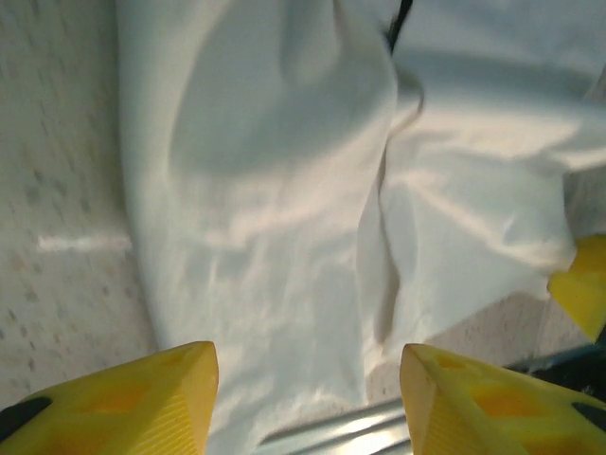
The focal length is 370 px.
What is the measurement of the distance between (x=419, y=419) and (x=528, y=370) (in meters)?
0.34

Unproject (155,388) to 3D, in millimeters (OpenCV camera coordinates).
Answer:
(-27, 30, 68)

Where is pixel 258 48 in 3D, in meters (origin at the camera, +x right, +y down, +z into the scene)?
(-0.016, -0.062, 0.129)

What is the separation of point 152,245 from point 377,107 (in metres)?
0.11

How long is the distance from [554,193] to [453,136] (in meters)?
0.11

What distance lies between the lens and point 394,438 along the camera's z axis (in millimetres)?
272

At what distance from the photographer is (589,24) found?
0.20 metres

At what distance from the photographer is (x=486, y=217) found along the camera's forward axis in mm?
221

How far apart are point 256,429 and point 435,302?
13.1 centimetres

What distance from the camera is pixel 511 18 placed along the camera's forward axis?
0.573 ft

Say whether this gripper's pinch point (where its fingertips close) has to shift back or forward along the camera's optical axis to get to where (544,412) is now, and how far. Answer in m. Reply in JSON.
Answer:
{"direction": "back", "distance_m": 0.033}

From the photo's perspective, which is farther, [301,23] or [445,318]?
[445,318]

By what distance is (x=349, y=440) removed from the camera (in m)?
0.25

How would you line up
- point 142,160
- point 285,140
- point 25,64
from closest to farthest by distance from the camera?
point 25,64 → point 142,160 → point 285,140

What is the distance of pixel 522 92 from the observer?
0.630 feet

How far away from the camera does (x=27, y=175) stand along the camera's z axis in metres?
0.11

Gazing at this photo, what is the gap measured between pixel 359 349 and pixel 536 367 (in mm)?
238

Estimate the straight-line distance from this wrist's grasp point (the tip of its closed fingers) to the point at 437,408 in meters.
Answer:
0.03

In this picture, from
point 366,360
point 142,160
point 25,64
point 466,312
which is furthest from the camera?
point 466,312

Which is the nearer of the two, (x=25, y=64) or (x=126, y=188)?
(x=25, y=64)

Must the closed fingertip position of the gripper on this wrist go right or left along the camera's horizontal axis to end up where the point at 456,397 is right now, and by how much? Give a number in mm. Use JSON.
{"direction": "right", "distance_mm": 26}

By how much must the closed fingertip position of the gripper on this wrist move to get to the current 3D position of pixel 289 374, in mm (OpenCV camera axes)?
(-9, 45, 105)

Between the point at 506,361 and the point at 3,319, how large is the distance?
1.132 feet

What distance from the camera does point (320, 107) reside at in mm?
147

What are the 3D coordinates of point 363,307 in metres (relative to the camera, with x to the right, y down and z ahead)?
(0.033, 0.045, 0.205)

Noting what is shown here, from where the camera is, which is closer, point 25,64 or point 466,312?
point 25,64

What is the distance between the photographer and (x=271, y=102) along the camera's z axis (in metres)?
0.14
